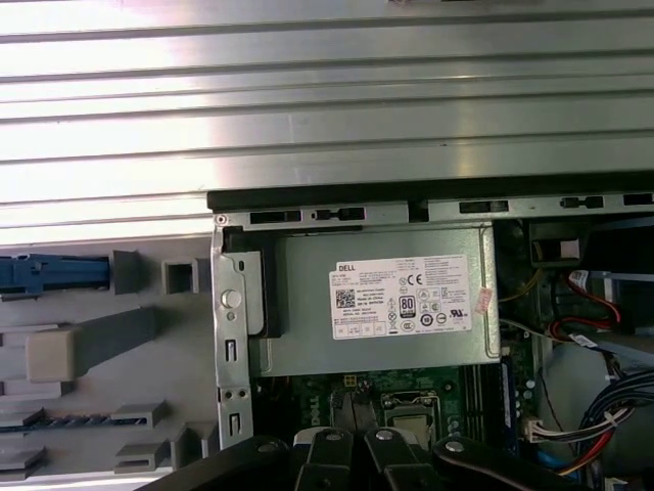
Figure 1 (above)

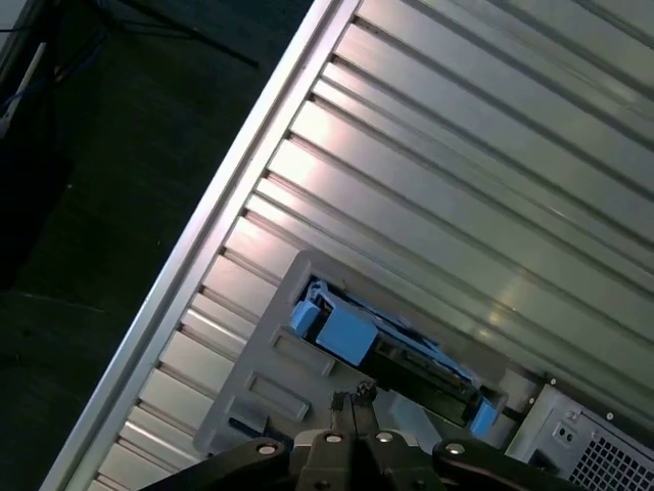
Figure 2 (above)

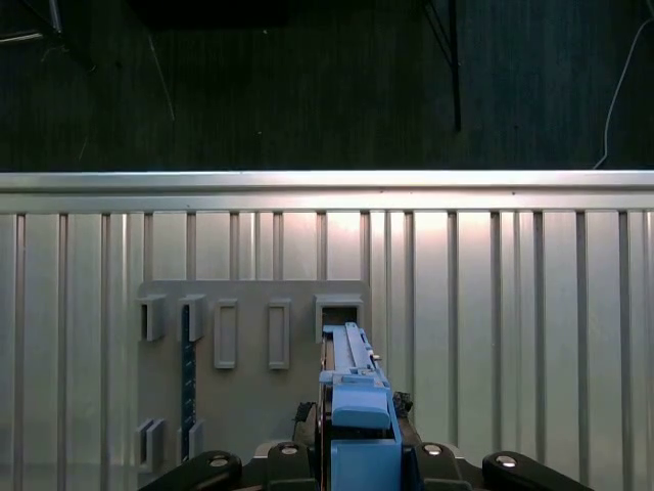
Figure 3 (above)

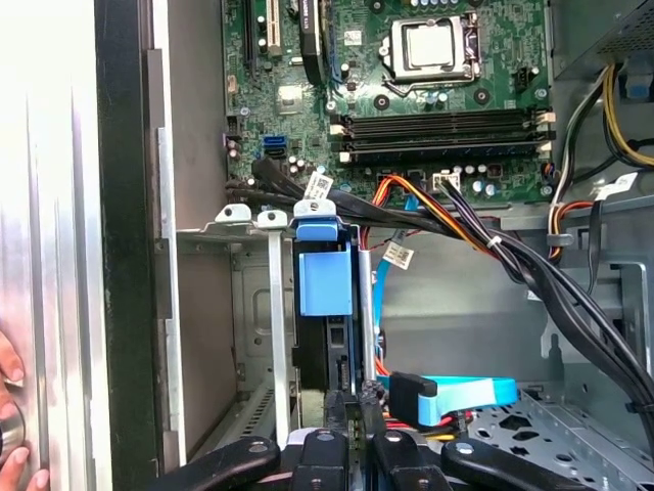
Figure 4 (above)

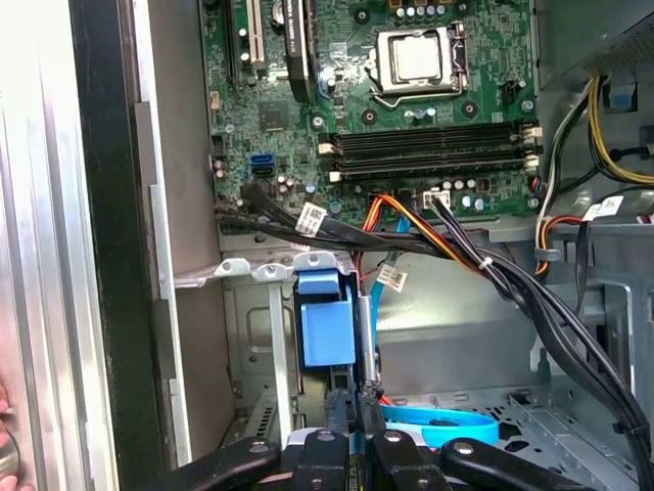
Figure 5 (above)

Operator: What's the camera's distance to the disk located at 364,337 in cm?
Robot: The camera sees the disk located at 364,337 at a depth of 18 centimeters.
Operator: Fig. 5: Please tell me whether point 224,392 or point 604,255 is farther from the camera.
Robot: Of point 224,392 and point 604,255, the one with the larger depth is point 224,392.
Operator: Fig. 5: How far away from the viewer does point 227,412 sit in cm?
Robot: The distance between the lens and point 227,412 is 29 centimeters.
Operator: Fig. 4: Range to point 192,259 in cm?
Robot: Point 192,259 appears at a camera distance of 24 centimeters.
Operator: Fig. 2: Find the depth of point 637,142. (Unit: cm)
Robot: The camera is separated from point 637,142 by 37 centimeters.
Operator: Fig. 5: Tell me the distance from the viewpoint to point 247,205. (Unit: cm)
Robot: In camera coordinates, point 247,205 has a depth of 30 centimeters.
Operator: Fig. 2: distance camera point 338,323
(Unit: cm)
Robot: Point 338,323 appears at a camera distance of 21 centimeters.
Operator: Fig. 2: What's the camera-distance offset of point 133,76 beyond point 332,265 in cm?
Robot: Taking point 332,265 as the reference, point 133,76 is farther away by 79 centimeters.
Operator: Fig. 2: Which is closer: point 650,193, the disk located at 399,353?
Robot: Checking point 650,193 against the disk located at 399,353, the one with less depth is the disk located at 399,353.
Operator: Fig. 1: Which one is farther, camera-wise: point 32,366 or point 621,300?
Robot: Given point 32,366 and point 621,300, the farther one from the lens is point 621,300.
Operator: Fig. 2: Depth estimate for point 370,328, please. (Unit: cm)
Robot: The camera is separated from point 370,328 by 21 centimeters.
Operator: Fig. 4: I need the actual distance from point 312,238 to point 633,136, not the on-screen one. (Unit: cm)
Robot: Point 312,238 and point 633,136 are 29 centimeters apart.
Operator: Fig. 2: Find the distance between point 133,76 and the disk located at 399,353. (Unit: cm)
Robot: distance from point 133,76 to the disk located at 399,353 is roughly 124 centimeters
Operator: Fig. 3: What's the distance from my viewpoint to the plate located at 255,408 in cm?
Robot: The distance between the lens and the plate located at 255,408 is 35 centimeters.
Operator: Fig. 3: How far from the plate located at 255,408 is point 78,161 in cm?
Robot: The distance separating point 78,161 and the plate located at 255,408 is roughly 115 centimeters.
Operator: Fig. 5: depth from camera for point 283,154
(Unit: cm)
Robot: Point 283,154 is at a depth of 30 centimeters.
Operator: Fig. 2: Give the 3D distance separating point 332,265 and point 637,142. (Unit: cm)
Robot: Point 332,265 and point 637,142 sit about 30 centimeters from each other.
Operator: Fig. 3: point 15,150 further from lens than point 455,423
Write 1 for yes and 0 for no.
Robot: 1
